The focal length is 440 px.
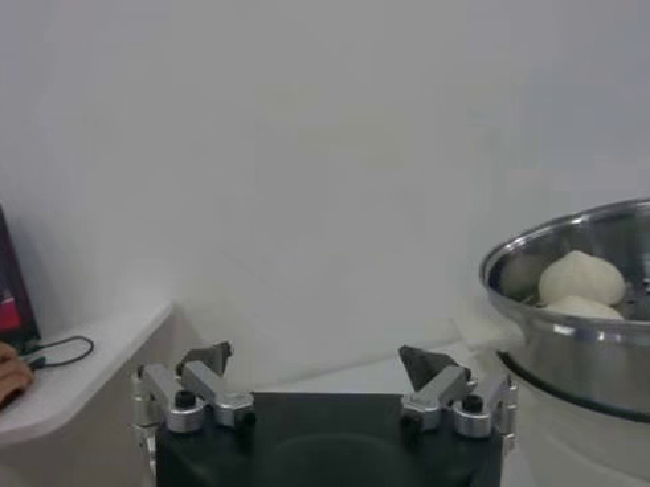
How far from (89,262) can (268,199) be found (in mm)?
348

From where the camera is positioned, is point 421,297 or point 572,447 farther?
point 421,297

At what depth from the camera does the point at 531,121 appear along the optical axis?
0.665 m

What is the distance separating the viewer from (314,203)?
714mm

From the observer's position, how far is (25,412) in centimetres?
46.6

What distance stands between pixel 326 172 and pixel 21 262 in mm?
580

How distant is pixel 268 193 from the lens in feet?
2.342

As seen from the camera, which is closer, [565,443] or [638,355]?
[638,355]

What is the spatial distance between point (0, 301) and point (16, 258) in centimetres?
8.1

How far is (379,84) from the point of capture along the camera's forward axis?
2.195 feet

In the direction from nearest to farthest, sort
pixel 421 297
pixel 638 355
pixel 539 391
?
pixel 638 355, pixel 539 391, pixel 421 297

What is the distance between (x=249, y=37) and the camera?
66.5 cm

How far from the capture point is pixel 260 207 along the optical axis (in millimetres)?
719

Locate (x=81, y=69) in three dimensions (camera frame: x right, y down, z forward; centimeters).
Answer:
(-39.9, -28.5, 68.6)

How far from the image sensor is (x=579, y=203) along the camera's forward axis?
0.685 metres

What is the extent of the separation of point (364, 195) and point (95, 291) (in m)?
0.511

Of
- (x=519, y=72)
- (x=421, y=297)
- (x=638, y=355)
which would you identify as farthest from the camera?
(x=421, y=297)

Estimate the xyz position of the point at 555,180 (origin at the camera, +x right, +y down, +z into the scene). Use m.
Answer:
(0.350, -0.096, 0.682)

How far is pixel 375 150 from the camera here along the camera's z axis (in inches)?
27.19

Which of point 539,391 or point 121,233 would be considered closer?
point 539,391

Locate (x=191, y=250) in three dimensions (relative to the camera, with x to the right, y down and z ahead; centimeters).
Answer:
(-23.2, 1.2, 74.1)

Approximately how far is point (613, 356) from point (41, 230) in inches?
32.92

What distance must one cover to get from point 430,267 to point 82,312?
0.630m
